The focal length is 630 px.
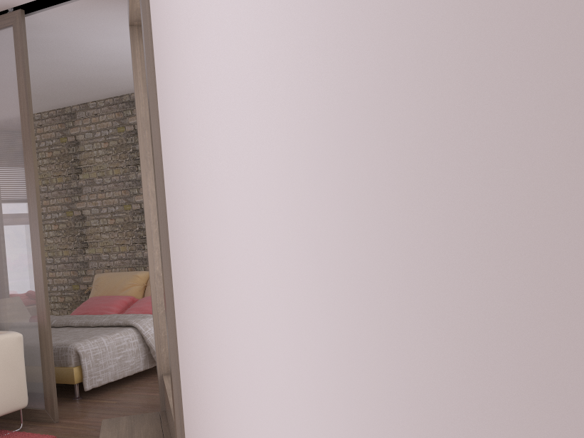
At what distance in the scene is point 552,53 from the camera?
20cm

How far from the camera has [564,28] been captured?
20 centimetres

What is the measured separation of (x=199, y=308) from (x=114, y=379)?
4.80 m

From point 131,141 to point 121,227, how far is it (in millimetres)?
1112

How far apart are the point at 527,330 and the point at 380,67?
0.54 feet

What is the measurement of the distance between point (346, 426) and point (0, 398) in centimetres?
476

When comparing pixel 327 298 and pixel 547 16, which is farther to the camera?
pixel 327 298

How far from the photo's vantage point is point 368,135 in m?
0.36

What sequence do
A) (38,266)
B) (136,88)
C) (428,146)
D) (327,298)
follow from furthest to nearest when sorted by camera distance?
(38,266) → (136,88) → (327,298) → (428,146)

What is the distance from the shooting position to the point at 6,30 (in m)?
4.98

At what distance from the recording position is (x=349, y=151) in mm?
389

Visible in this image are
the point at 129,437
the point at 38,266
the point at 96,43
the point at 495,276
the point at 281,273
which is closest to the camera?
the point at 495,276

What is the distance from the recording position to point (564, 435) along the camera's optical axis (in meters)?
0.21

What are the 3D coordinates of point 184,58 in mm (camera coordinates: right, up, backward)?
(-216, 321, -1275)

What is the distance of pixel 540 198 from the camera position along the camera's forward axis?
21cm

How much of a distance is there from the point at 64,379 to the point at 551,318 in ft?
19.0

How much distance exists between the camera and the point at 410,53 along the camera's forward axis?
0.30m

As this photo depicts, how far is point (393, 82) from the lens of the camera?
0.32 meters

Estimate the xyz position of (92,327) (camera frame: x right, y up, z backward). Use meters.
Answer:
(-2.07, -1.13, -6.49)

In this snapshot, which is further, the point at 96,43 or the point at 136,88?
the point at 96,43

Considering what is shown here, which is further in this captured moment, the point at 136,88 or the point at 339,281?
the point at 136,88

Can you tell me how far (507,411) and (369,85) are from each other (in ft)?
0.62

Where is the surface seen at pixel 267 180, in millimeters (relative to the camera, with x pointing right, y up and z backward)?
(-25, 37, -621)
